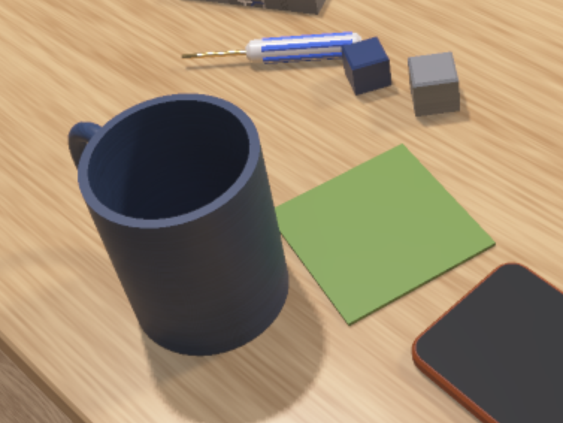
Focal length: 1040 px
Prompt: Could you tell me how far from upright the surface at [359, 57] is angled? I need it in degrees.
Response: 88

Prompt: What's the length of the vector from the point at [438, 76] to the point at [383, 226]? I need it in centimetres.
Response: 9.2

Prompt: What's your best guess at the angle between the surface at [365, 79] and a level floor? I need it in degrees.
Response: 90

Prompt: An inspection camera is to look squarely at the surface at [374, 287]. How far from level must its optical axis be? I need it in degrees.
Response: 90

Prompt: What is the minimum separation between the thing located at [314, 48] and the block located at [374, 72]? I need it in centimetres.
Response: 0.7

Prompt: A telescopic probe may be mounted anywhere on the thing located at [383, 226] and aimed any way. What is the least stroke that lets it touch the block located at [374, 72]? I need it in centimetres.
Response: 4.7

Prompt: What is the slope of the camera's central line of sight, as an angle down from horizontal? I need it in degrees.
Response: 48

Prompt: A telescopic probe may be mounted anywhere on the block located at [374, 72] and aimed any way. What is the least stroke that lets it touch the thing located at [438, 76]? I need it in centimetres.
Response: 1.0

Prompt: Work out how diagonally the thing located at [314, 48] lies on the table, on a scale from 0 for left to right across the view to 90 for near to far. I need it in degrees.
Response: 4

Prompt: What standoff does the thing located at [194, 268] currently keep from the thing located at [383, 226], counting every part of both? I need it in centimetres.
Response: 0.6

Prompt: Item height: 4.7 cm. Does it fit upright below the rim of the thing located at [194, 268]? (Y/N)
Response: Y

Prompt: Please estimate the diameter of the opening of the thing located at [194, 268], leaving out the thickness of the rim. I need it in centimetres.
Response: 7.0

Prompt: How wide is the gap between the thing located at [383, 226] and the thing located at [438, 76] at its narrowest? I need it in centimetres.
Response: 2.2

